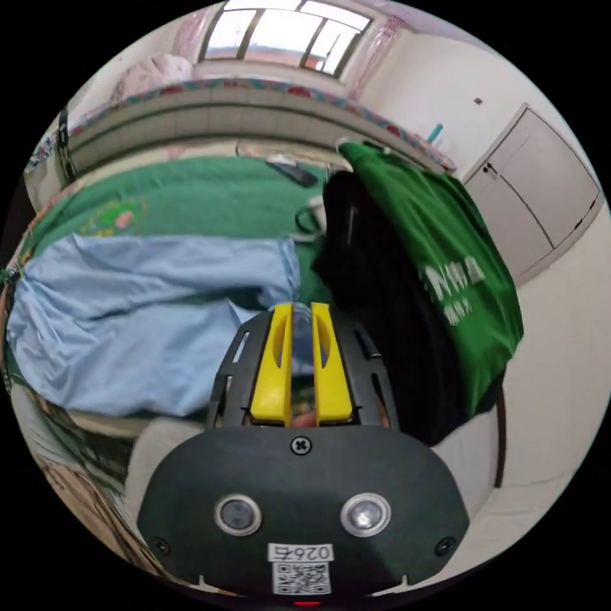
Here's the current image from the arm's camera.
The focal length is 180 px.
1. Of the spot at pixel (372, 407) and the spot at pixel (255, 181), which one is farther from the camera?
spot at pixel (255, 181)
2. need distance the spot at pixel (372, 407) to the spot at pixel (461, 309)
[inches] Number only.
8.4
3. Which is more close to camera, the spot at pixel (260, 168) or the spot at pixel (454, 231)?
spot at pixel (454, 231)
4. At what distance from the camera does the spot at pixel (461, 309) appear? [inches] Number only.
7.1
5. what is distance of the spot at pixel (442, 386) to the camera
[inches] Number only.
6.3
6. The spot at pixel (426, 254) is how far from the camera? [inches] Number only.
7.8
